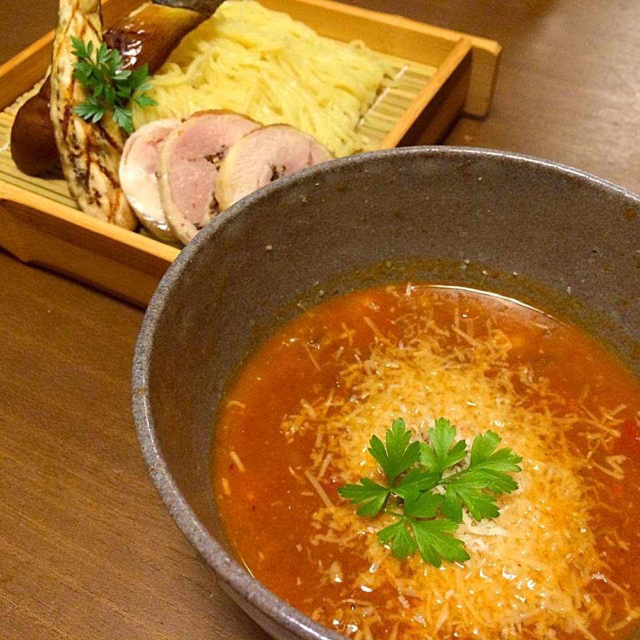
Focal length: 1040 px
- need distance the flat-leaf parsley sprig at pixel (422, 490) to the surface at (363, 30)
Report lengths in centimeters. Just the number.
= 28.3
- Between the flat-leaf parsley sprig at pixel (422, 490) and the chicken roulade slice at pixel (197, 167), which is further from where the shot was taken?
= chicken roulade slice
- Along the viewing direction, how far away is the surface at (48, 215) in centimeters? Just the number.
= 38.1
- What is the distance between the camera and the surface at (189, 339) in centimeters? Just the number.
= 29.9
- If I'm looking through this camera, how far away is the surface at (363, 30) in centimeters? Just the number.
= 50.0
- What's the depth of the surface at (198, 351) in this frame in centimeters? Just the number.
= 30.4
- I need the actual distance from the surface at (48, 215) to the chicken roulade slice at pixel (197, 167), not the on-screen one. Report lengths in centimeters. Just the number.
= 5.9
